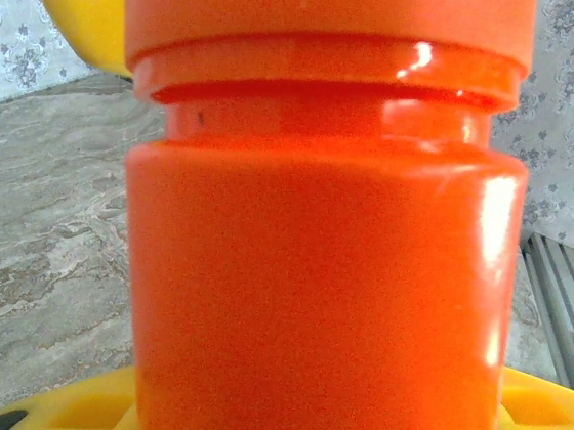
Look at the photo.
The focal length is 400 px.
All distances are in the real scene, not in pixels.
<question>Report the point-to-point distance between the point at (36, 24) and the point at (555, 50). Say it as you would aloud.</question>
<answer>Twenty-six inches.</answer>
<question>Report the point-to-point distance between the point at (372, 138) and the point at (538, 93). Say it as you would aloud.</question>
<answer>Twenty-four inches.</answer>
<question>Report the point-to-point distance between the point at (554, 251) and the point at (309, 344). Say it as you would aloud.</question>
<answer>Twenty-seven inches.</answer>
<question>How far away from the viewer does the point at (309, 344) sit? Say it as you would aloud.</question>
<answer>Two inches.</answer>
<question>the depth at the point at (555, 50)? Say it as you would aloud.</question>
<answer>Twenty inches.</answer>
<question>Of the two, the point at (572, 304) and the point at (372, 138), which is closest to the camera?</question>
<answer>The point at (372, 138).</answer>
